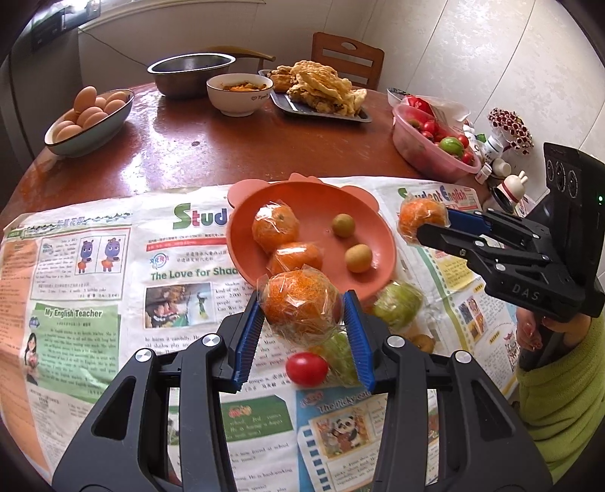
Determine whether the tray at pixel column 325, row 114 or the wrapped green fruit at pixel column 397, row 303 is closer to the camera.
The wrapped green fruit
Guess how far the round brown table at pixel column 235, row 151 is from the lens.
288 mm
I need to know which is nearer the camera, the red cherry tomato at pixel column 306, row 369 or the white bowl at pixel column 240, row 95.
The red cherry tomato
